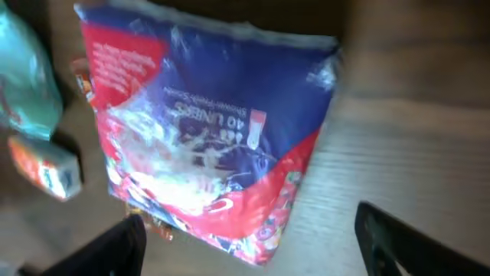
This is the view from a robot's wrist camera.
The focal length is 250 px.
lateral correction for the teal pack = Left.
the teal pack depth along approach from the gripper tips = 13.4 cm.
